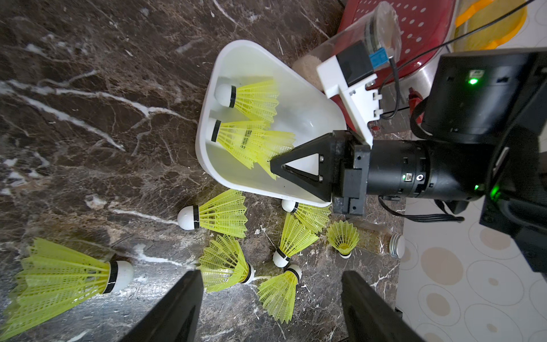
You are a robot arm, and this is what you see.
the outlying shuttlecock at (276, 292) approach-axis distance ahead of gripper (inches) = 5.0
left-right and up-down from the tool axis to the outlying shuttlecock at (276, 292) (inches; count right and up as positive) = 0.4, -8.4
